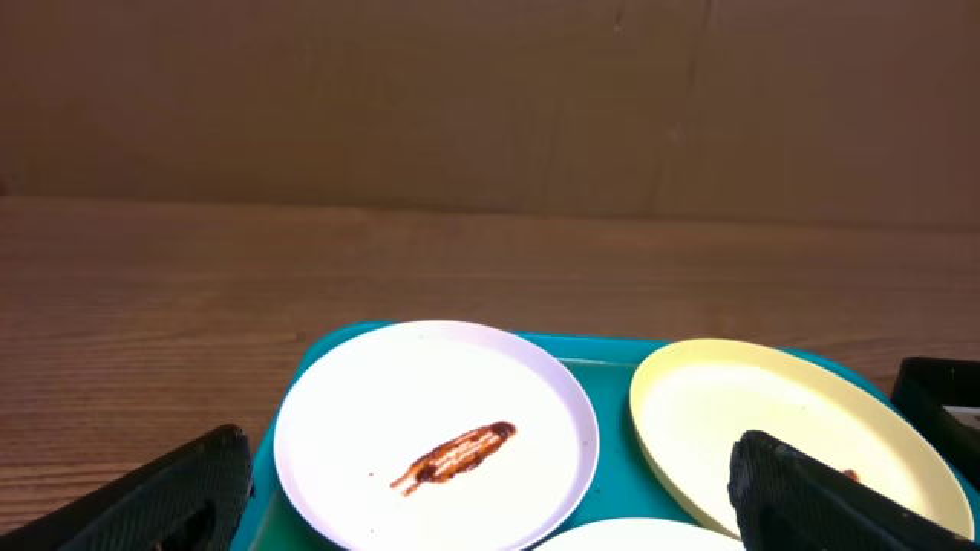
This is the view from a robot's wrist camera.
Where does the back white plate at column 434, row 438 sit laterally compared with the fingertips? In m, please. No need to be exact. Answer: left: 0.03 meters
How far is the back white plate beyond where the jaws currently end, along the gripper axis? In m, please. No need to be exact. Answer: about 0.16 meters
